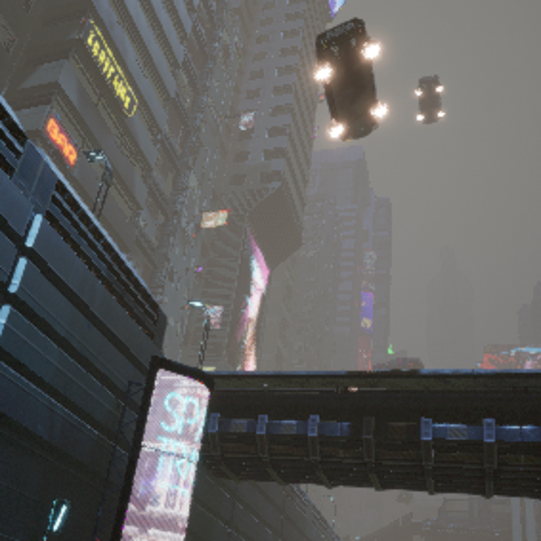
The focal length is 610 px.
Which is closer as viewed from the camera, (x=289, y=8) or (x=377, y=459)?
(x=377, y=459)

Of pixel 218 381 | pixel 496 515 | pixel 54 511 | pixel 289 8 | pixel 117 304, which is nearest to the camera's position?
pixel 54 511

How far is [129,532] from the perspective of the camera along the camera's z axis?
13.0 metres

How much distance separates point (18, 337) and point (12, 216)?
6.55ft

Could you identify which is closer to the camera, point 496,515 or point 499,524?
point 499,524

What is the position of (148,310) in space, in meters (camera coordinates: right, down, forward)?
(-3.15, 1.06, 15.26)

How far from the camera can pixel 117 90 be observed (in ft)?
107

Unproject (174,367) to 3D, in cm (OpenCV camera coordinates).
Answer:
(-223, 227, 1369)

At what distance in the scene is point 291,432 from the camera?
1527 cm

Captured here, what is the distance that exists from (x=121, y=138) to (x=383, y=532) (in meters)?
50.8

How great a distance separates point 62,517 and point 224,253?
45879mm

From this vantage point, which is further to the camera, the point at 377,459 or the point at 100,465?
the point at 377,459

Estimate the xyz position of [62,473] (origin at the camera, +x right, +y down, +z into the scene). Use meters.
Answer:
(-3.94, 3.83, 10.84)

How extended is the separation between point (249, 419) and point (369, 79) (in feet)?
40.6

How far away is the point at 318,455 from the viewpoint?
15050mm

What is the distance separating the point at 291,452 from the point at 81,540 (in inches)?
233

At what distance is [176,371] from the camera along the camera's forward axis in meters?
13.7

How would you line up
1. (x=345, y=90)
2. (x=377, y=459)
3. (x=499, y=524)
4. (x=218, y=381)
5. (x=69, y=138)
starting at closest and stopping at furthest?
(x=377, y=459) → (x=218, y=381) → (x=345, y=90) → (x=69, y=138) → (x=499, y=524)

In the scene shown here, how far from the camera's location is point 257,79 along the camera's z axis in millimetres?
69072

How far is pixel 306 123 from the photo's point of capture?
2810 inches

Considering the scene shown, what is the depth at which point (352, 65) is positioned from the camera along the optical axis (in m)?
21.1

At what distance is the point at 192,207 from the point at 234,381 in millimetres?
34574

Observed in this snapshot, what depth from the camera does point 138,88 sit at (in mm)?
35658
